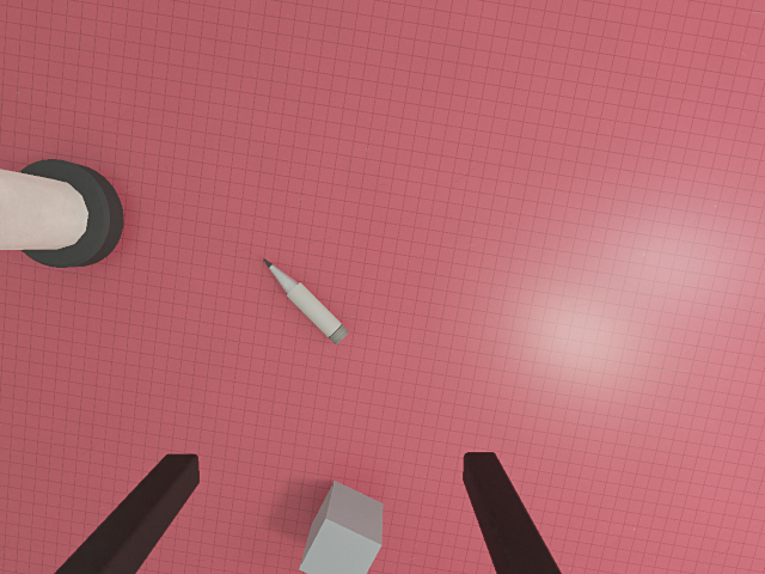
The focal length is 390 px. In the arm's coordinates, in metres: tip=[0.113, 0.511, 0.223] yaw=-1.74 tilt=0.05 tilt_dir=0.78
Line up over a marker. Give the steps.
Marker: pixel (310, 305)
Where the gripper would land: (373, 307)
Error right in the image ≈ -0.053 m
Error up in the image ≈ 0.003 m
Image right, in the arm's axes = (cos(yaw), sin(yaw)) = (cos(-1.74), sin(-1.74)) = (-0.168, -0.986)
Image up, in the arm's axes = (-sin(yaw), cos(yaw)) = (0.986, -0.168)
Move = error right × image right + error up × image up = -0.053 × (-0.168, -0.986) + 0.003 × (0.986, -0.168) = (0.012, 0.052) m
New position = tip + move = (0.113, 0.511) + (0.012, 0.052) = (0.125, 0.563) m
Distance to move = √(0.012² + 0.052²) = 0.053 m
Lined up already (within 0.02 m)? 0.053 ≥ 0.02, so no
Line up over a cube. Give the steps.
Cube: pixel (343, 533)
Where the gripper would land: (373, 307)
Error right in the image ≈ -0.020 m
Error up in the image ≈ -0.178 m
Image right, in the arm's axes = (cos(yaw), sin(yaw)) = (cos(-1.74), sin(-1.74)) = (-0.168, -0.986)
Image up, in the arm's axes = (-sin(yaw), cos(yaw)) = (0.986, -0.168)
Move = error right × image right + error up × image up = -0.020 × (-0.168, -0.986) + (-0.178) × (0.986, -0.168) = (-0.172, 0.050) m
New position = tip + move = (0.113, 0.511) + (-0.172, 0.050) = (-0.059, 0.561) m
Distance to move = √((-0.172)² + 0.050²) = 0.179 m
Lined up already (within 0.02 m)? 0.179 ≥ 0.02, so no
